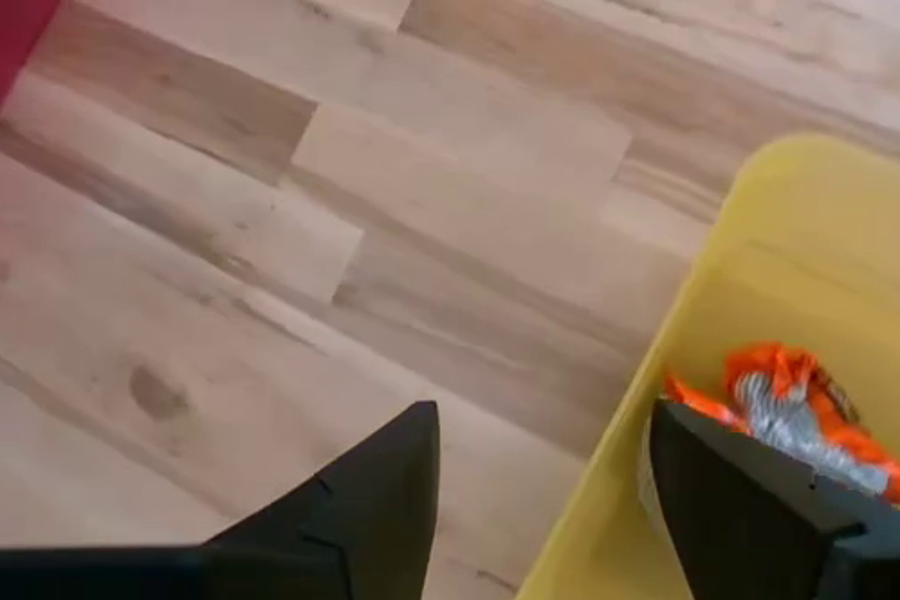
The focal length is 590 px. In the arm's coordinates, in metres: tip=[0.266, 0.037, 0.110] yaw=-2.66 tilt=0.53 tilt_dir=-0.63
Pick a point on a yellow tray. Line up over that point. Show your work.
Yellow tray: pixel (866, 267)
Where the gripper would land: (604, 404)
Gap right in the picture ≈ 0.096 m
Gap up in the picture ≈ 0.052 m
Picture right, in the arm's axes = (cos(yaw), sin(yaw)) = (cos(-2.66), sin(-2.66)) = (-0.886, -0.463)
Picture up, in the arm's axes = (-sin(yaw), cos(yaw)) = (0.463, -0.886)
Move = gap right × picture right + gap up × picture up = 0.096 × (-0.886, -0.463) + 0.052 × (0.463, -0.886) = (-0.061, -0.091) m
Target = tip + move = (0.266, 0.037) + (-0.061, -0.091) = (0.205, -0.054) m
Length of the move = √((-0.061)² + (-0.091)²) = 0.110 m
Lined up already (within 0.02 m)? 0.110 ≥ 0.02, so no
